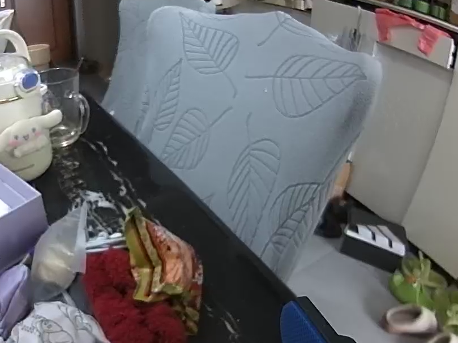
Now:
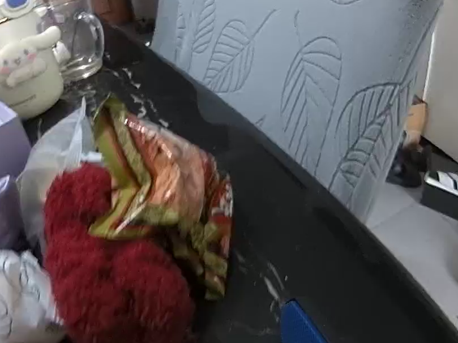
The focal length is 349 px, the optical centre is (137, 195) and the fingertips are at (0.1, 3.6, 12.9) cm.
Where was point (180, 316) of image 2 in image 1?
out of view
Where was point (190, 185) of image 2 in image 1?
[186, 270]
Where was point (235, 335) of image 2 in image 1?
out of view
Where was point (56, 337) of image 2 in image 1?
out of view
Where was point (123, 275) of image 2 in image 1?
[153, 323]
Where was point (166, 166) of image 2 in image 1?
[173, 258]
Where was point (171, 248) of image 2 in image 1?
[172, 305]
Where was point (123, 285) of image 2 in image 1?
[153, 329]
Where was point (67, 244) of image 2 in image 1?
[113, 305]
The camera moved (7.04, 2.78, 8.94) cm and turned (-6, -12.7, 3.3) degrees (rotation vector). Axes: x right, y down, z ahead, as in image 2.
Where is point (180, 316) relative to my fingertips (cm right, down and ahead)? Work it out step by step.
In image 1: out of view, so can't triangulate
Depth ~ 12.3 cm
Right of the camera ~ 1.6 cm
Down from the camera ~ 4.5 cm
Offset = (right, down, depth) - fingertips = (1.6, 4.5, 12.3) - (0.1, 3.6, 12.9) = (1.5, 0.9, -0.6) cm
Between the fingers? yes
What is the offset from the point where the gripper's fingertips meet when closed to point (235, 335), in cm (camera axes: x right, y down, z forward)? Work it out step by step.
In image 1: out of view, so can't triangulate
Depth ~ 14.9 cm
Right of the camera ~ 4.5 cm
Down from the camera ~ 6.5 cm
Offset = (right, down, depth) - fingertips = (4.5, 6.5, 14.9) - (0.1, 3.6, 12.9) = (4.4, 2.9, 2.0) cm
Between the fingers? no
